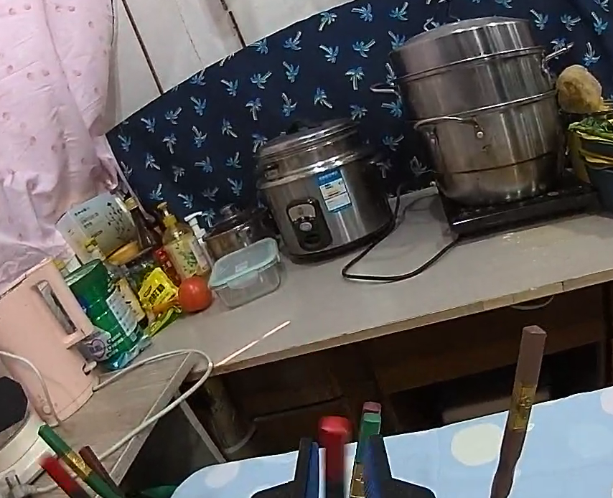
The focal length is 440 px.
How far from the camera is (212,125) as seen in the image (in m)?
1.173

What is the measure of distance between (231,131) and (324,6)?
43.3 cm

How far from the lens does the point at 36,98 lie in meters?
0.952

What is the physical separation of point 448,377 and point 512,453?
620 mm

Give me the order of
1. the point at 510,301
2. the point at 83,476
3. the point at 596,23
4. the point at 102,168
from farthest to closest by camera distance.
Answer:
1. the point at 102,168
2. the point at 596,23
3. the point at 510,301
4. the point at 83,476

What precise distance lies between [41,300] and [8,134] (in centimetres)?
52.5

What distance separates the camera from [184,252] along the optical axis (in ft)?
3.576

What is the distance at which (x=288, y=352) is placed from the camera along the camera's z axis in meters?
0.642

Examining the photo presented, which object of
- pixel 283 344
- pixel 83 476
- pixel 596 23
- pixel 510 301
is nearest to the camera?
pixel 83 476

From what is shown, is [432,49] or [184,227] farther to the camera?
[184,227]

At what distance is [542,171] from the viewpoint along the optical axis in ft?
2.331

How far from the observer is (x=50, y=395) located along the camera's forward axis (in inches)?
25.20

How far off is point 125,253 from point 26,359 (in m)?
0.526

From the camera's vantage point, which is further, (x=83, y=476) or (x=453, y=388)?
(x=453, y=388)

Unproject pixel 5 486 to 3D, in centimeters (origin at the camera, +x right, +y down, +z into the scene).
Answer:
(-43.4, 29.9, 45.1)

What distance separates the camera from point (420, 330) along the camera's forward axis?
696 millimetres

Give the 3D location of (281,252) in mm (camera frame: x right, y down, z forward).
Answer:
(-61, 7, 1105)

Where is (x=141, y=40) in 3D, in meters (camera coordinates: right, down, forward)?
(-0.511, -0.672, 1.215)

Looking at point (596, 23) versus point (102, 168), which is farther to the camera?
point (102, 168)

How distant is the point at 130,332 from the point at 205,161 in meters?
0.561

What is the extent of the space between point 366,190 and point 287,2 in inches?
25.29

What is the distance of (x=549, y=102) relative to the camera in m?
0.682

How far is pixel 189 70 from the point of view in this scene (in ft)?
4.026
